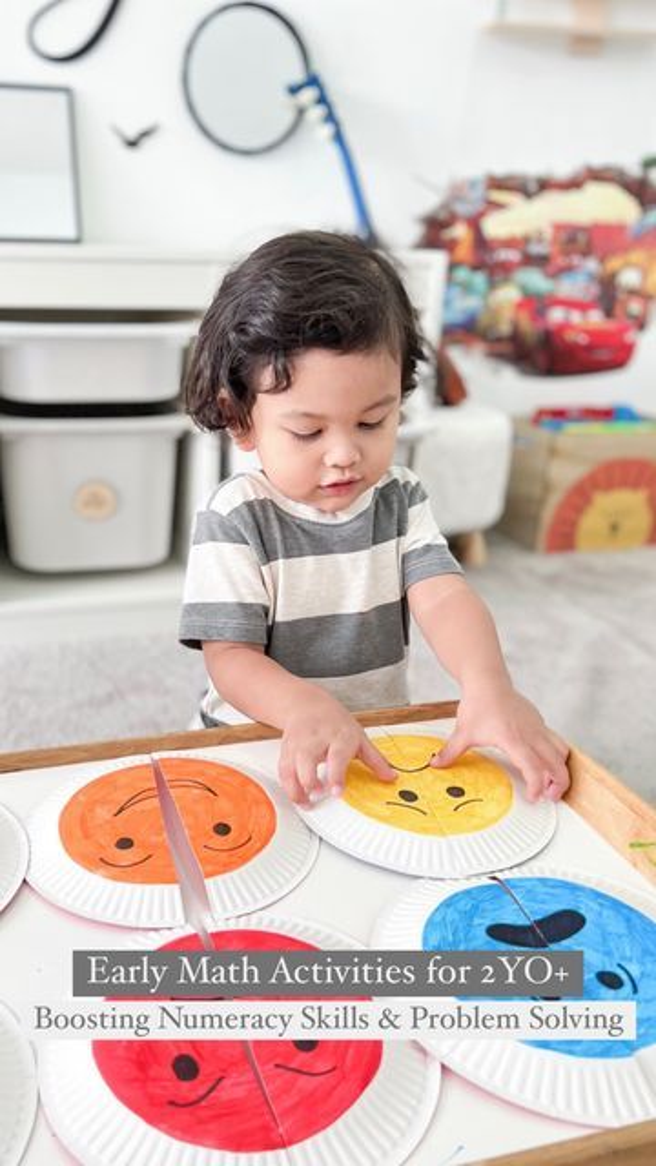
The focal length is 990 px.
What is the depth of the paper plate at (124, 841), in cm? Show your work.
Edge pixels: (30, 841), (318, 841)
True size ~ 14.7 cm
Size in pixels = 318 - 30 = 288 px
Distance from the camera = focal length * true size / size in pixels = 990 * 14.7 / 288 = 50.5 cm
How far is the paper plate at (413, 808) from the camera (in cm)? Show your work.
Edge pixels: (348, 774), (545, 848)
True size ~ 11.7 cm
Size in pixels = sqrt((545 - 348)**2 + (848 - 774)**2) = 210 px
Distance from the camera = focal length * true size / size in pixels = 990 * 11.7 / 210 = 55.2 cm
